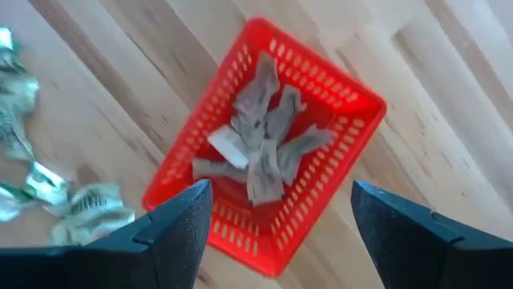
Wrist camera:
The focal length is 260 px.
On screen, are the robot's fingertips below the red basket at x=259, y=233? No.
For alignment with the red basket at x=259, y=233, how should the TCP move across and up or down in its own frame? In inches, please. Move the gripper 0.5 in left and 3.9 in down.
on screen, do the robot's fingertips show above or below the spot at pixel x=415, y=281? In the 2D image, the robot's fingertips are above the spot at pixel x=415, y=281.
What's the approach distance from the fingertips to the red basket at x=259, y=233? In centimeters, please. Something like 9.3 cm.
